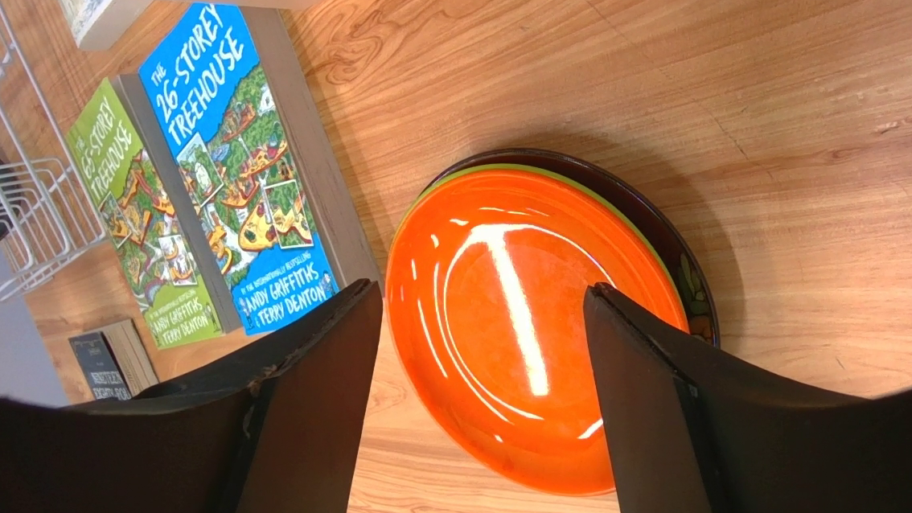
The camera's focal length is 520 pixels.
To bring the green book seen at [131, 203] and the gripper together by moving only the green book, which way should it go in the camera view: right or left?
Right
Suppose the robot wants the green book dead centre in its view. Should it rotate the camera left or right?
Left
